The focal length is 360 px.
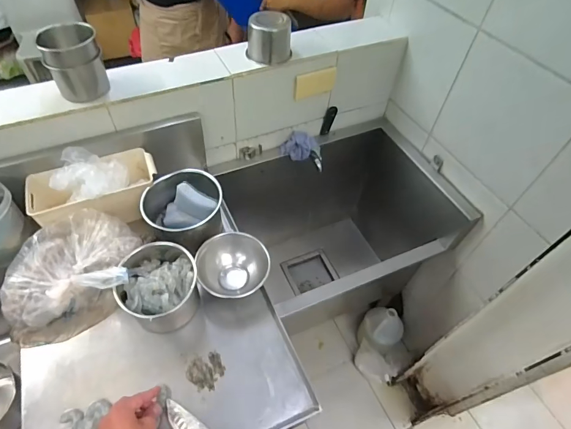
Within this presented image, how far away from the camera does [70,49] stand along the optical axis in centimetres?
69.2

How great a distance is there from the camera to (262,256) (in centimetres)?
75.9

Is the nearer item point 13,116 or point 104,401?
point 104,401

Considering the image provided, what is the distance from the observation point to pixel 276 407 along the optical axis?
641mm

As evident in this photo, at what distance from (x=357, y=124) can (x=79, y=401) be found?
1029 millimetres

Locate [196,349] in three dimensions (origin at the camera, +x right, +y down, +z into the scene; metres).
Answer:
(-0.180, 0.273, 0.713)

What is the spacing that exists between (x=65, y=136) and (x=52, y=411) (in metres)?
0.57

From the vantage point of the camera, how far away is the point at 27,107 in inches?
30.11

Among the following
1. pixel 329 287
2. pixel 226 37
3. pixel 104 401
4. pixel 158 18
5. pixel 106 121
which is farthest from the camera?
pixel 226 37

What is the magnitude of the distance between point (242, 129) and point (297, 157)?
0.18 metres

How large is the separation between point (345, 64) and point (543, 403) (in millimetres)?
1525

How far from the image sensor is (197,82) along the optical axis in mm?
845

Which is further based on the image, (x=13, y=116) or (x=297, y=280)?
(x=297, y=280)

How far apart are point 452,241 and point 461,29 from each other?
21.97 inches

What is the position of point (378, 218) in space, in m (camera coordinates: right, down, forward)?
(0.344, 0.015, 1.375)

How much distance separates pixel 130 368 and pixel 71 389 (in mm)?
108

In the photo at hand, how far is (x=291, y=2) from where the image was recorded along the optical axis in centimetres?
120.4

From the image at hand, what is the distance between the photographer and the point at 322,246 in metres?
1.56

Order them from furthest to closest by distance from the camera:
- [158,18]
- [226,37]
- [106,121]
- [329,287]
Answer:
[226,37] → [158,18] → [329,287] → [106,121]

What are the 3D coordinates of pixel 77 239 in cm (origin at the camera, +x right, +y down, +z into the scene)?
(-42.3, 5.0, 69.9)

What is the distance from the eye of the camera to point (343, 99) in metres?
1.06

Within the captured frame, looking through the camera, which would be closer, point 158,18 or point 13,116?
point 13,116

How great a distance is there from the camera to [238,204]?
1.14 m
